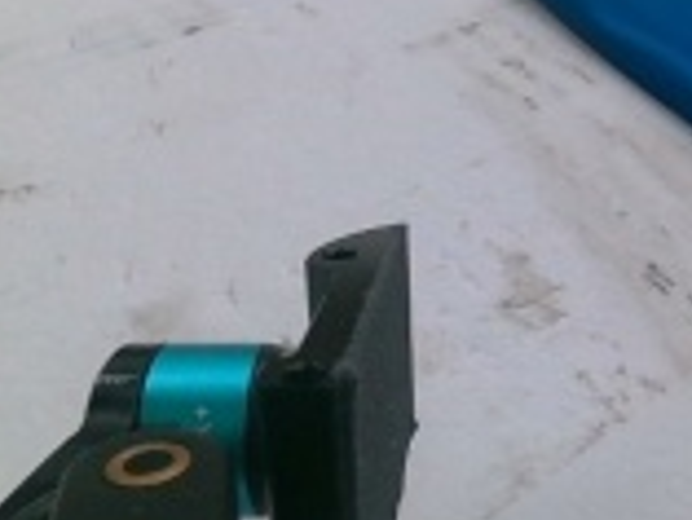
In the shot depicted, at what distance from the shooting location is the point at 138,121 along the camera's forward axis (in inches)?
9.36

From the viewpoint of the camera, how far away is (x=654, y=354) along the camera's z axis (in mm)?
193

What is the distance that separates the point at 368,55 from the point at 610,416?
0.13 meters

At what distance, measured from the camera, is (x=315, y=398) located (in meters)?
0.08

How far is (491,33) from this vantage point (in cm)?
27.4

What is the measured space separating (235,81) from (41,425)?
10.6 centimetres

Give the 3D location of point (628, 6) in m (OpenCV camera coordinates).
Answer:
(0.083, -0.075, 0.275)

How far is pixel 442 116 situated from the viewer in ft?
0.80

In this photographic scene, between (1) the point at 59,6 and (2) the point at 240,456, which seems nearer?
(2) the point at 240,456

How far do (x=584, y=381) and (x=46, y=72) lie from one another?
0.15 metres

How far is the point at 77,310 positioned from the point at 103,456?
12.6 centimetres

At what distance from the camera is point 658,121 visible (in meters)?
0.25

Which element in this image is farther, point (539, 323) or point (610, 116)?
point (610, 116)

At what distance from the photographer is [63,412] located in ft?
0.59

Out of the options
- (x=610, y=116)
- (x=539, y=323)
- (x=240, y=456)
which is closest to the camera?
(x=240, y=456)

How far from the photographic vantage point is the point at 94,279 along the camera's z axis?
7.94 inches

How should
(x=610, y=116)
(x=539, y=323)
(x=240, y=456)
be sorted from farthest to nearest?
(x=610, y=116) → (x=539, y=323) → (x=240, y=456)

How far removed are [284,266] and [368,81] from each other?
0.229 feet

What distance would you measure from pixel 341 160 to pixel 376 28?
5.8 cm

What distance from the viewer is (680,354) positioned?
193mm

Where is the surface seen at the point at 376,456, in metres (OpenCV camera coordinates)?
(0.003, 0.018, 0.089)

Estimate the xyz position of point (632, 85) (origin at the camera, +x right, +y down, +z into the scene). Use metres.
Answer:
(0.080, -0.049, 0.260)

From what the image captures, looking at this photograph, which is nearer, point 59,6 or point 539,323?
point 539,323
